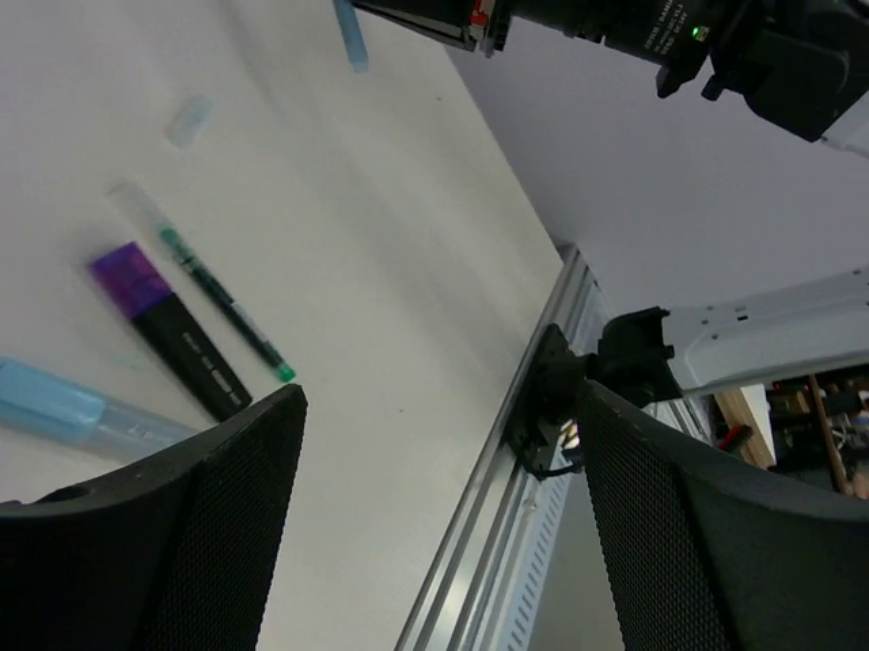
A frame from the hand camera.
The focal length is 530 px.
1. In a list sorted by increasing x-coordinate, would an object exactly at the image centre come before or after the pale blue cap seen at 41,403?
after
2. A gripper heading camera-left to come level with the pale blue cap seen at 41,403 halts here. Which error is this, stopped short or overshot?
stopped short
